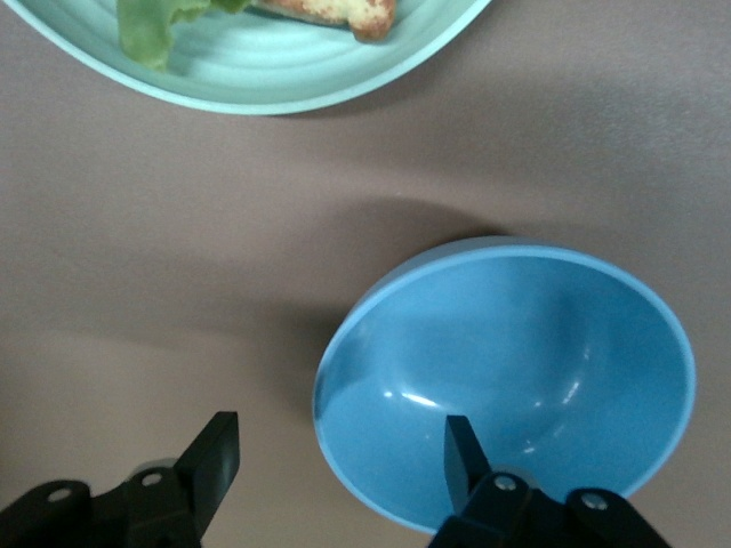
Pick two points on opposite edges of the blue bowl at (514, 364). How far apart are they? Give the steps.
True size ≈ 13.1 cm
Opposite edges: (313, 411), (687, 342)
Size in the image = √((687 − 313)² + (411 − 342)²) = 380 px
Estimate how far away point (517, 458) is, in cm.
20.6
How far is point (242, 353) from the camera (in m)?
0.22
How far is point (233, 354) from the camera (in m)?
0.22
